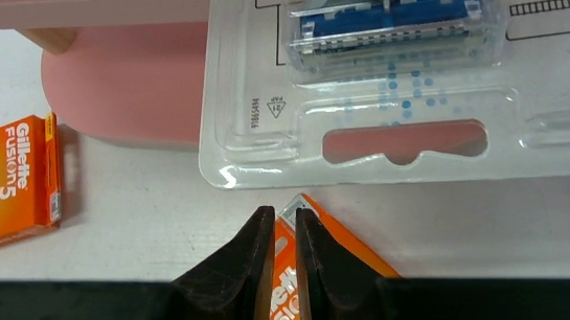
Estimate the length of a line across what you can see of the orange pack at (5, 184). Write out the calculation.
Actual size ≈ 10.0 cm
Endpoints: (4, 127), (7, 243)
Size in pixels = √((7 - 4)² + (243 - 127)²) = 116 px
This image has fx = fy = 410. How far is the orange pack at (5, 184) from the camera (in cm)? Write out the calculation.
Distance = focal length · actual size / size in pixels = 410 · 10.0 / 116 = 35.3 cm
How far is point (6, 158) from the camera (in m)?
0.344
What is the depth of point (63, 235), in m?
0.336
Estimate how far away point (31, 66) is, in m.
0.399
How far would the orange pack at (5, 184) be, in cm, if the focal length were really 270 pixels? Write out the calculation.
Distance = focal length · actual size / size in pixels = 270 · 10.0 / 116 = 23.3 cm
